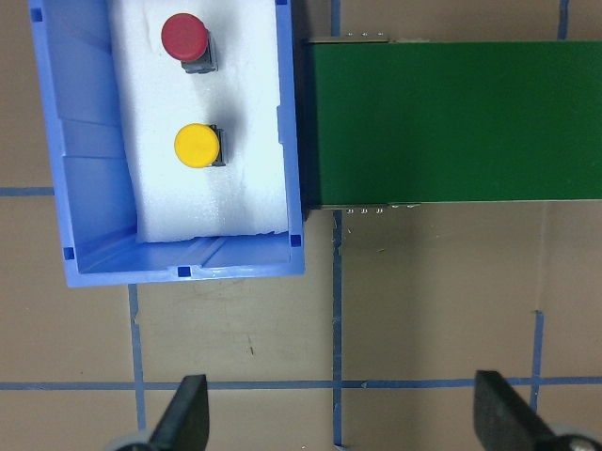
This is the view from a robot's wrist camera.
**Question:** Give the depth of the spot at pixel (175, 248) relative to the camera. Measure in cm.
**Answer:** Approximately 43.6 cm.

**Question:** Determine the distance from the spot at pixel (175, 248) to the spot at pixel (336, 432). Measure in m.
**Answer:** Approximately 0.305 m.

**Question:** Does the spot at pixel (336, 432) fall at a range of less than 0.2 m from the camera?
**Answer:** No.

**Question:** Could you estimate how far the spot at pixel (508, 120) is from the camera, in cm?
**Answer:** Approximately 40.7 cm.

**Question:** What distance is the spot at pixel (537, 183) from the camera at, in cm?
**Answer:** Approximately 41.5 cm.

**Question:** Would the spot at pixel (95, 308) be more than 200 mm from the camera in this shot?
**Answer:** Yes.

